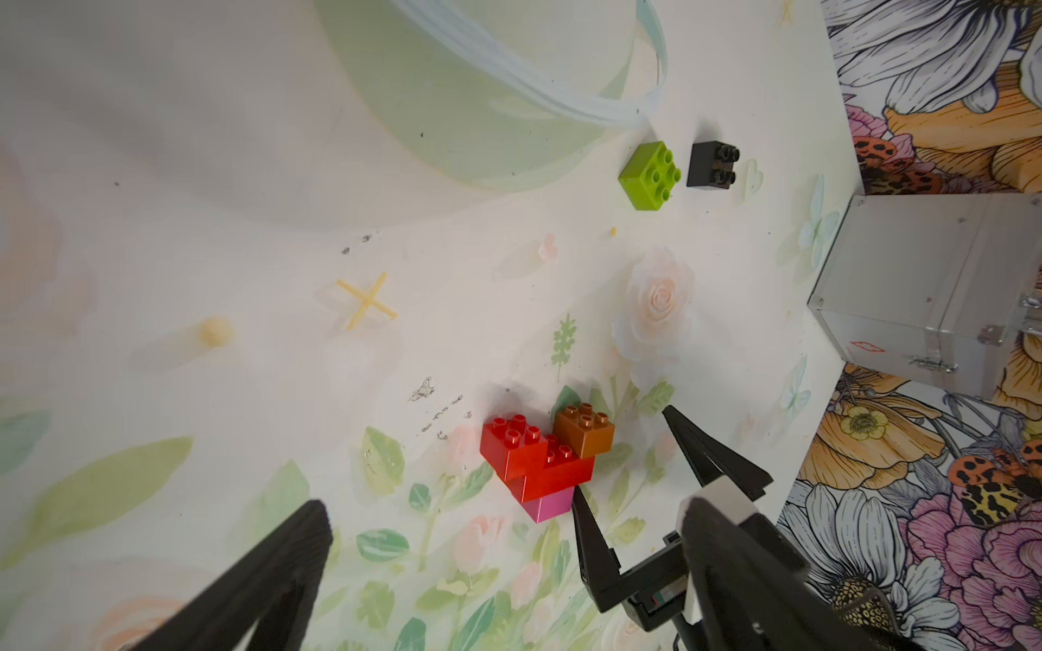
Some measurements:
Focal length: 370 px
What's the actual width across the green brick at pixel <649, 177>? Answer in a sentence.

I'd put it at 0.036 metres.

